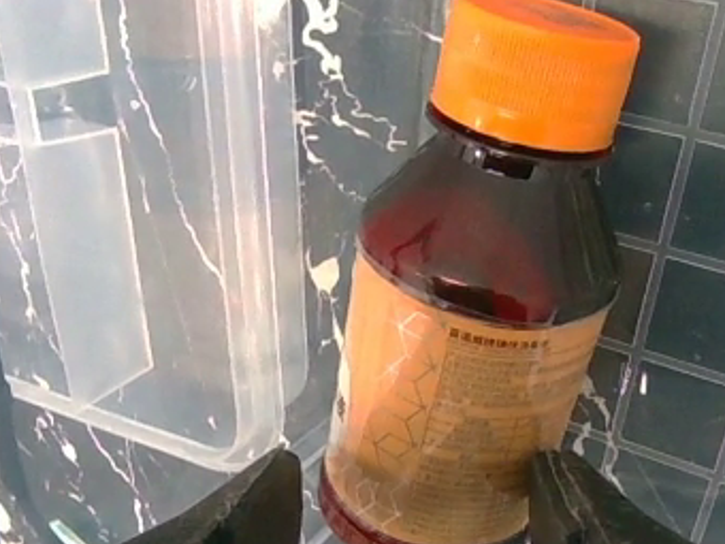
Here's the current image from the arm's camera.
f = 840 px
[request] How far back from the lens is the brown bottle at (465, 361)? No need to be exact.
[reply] Approximately 129mm
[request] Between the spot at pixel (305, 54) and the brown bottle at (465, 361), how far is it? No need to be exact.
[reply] Approximately 81mm
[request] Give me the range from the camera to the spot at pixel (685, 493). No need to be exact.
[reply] Approximately 165mm
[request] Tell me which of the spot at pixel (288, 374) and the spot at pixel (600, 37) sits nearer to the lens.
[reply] The spot at pixel (600, 37)
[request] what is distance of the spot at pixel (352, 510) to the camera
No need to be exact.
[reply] Approximately 151mm
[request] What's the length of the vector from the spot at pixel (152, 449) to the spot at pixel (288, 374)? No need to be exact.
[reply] Approximately 66mm
